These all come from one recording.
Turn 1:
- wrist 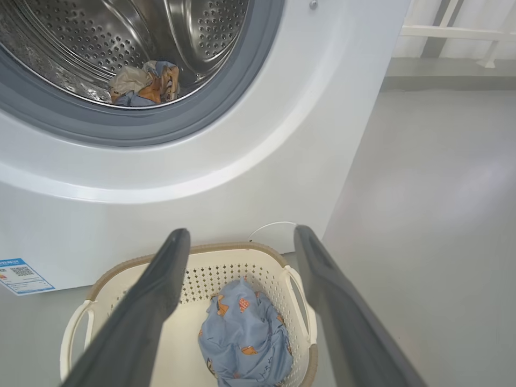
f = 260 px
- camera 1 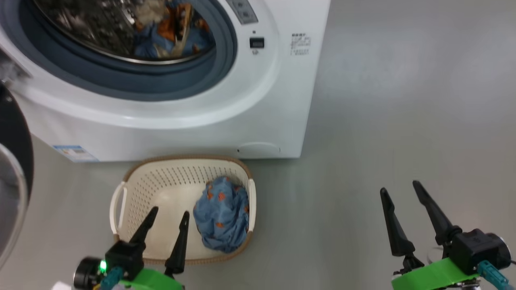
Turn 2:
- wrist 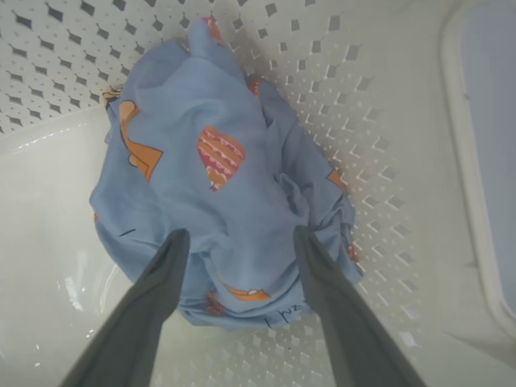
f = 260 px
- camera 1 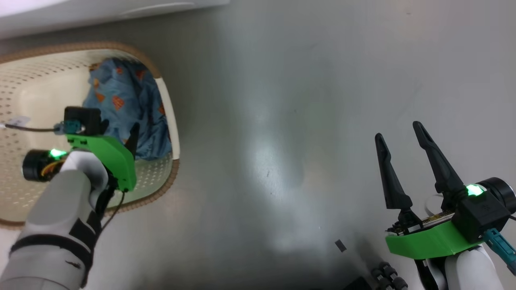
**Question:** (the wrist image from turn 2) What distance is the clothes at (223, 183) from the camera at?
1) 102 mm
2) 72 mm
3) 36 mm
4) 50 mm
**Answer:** 1)

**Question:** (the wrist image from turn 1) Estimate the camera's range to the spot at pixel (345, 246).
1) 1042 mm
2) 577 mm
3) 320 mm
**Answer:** 2)

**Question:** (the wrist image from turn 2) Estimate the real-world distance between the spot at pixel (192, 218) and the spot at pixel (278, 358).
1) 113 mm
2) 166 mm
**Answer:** 1)

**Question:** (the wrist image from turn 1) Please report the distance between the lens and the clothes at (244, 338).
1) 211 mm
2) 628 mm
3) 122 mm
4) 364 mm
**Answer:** 4)

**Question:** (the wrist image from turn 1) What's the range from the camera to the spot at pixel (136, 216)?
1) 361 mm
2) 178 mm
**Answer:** 1)

